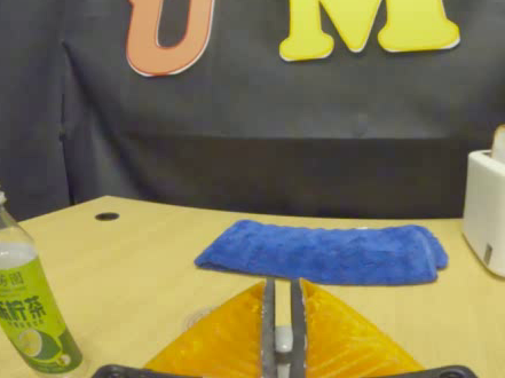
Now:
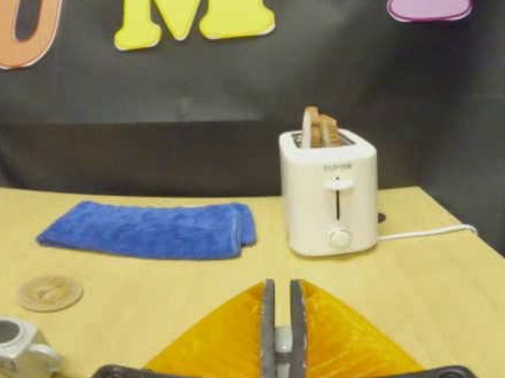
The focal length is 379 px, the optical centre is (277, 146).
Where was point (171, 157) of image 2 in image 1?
[343, 175]
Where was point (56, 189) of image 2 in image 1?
[204, 206]
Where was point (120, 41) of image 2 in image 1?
[286, 51]
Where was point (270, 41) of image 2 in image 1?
[453, 56]
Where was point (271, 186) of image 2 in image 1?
[451, 207]
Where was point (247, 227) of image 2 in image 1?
[439, 250]
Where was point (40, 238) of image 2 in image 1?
[200, 260]
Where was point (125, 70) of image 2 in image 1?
[290, 82]
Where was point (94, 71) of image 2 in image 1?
[254, 82]
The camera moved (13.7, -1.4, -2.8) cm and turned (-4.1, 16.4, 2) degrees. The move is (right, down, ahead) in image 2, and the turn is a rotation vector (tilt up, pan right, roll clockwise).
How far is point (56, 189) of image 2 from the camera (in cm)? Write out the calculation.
Same point in image 1: (204, 206)
Lens distortion: too large to triangulate
Depth by eye: about 82.7 cm
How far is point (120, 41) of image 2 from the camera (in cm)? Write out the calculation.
Same point in image 1: (286, 51)
Lens distortion: too large to triangulate
Depth by eye: about 72.1 cm
